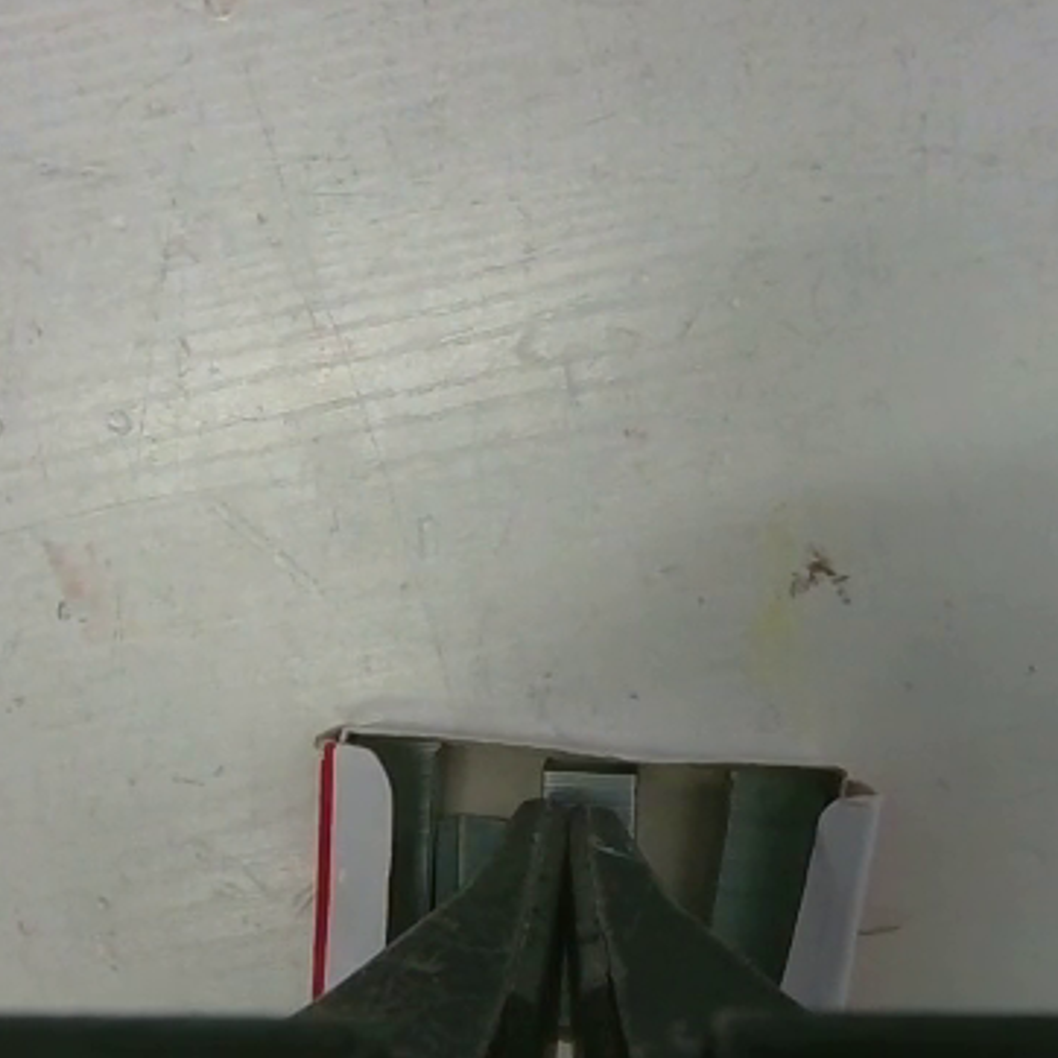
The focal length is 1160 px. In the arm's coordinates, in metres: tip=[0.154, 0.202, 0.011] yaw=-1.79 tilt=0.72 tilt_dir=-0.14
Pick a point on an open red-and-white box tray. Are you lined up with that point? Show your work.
Open red-and-white box tray: at (851, 881)
Where the gripper would land if it went straight down: (570, 812)
Error right in the image ≈ 0.037 m
Error up in the image ≈ -0.007 m
Image right, in the arm's axes = (cos(yaw), sin(yaw)) = (cos(-1.79), sin(-1.79)) = (-0.217, -0.976)
Image up, in the arm's axes = (-sin(yaw), cos(yaw)) = (0.976, -0.217)
Move = error right × image right + error up × image up = 0.037 × (-0.217, -0.976) + (-0.007) × (0.976, -0.217) = (-0.015, -0.035) m
Goal = tip + move = (0.154, 0.202) + (-0.015, -0.035) = (0.139, 0.167) m
Length of the move = √((-0.015)² + (-0.035)²) = 0.038 m
Lined up (within 0.02 m)? 0.038 ≥ 0.02, so no
